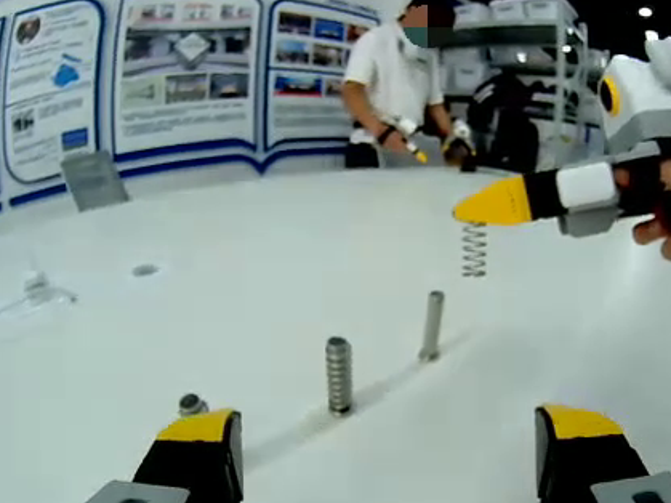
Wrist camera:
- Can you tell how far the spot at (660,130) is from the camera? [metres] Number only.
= 0.113
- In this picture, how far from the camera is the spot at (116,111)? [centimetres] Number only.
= 158.7
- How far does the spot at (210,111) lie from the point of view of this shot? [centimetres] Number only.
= 194.6
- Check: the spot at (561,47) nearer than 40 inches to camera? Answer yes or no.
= no
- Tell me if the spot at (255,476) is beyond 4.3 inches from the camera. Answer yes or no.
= yes
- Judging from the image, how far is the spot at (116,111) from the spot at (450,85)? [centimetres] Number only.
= 242.2
